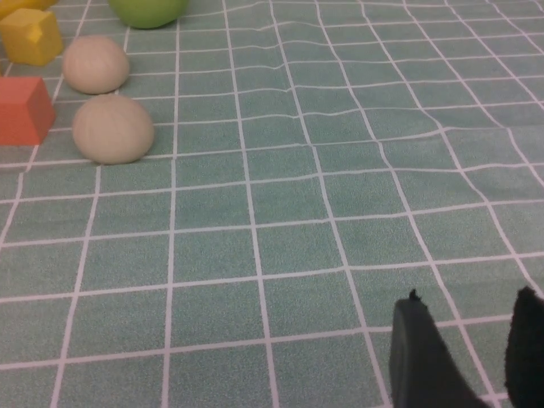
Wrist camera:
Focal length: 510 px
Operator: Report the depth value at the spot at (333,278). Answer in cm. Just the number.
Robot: 28
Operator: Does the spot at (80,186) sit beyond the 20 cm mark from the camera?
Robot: Yep
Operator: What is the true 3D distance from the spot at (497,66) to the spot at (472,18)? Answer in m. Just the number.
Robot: 0.09
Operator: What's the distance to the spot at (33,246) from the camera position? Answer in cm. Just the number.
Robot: 29
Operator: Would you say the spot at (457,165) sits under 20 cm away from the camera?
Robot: Nope
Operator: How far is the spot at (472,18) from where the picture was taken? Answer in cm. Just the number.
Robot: 51
